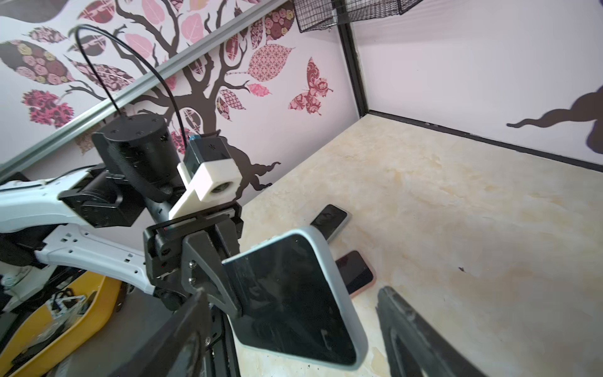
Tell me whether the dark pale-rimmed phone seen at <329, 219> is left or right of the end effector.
right
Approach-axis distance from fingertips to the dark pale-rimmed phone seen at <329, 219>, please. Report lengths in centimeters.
roughly 37 centimeters
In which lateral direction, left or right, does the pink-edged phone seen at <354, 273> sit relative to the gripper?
right
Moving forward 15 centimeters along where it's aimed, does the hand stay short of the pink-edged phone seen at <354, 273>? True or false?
true
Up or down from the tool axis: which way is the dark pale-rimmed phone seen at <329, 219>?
down
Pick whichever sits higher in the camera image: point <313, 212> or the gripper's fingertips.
point <313, 212>
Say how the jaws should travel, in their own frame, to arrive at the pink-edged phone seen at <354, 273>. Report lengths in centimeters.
right 12 centimeters, down 25 centimeters and forward 23 centimeters
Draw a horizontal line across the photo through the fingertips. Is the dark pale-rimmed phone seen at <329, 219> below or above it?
above
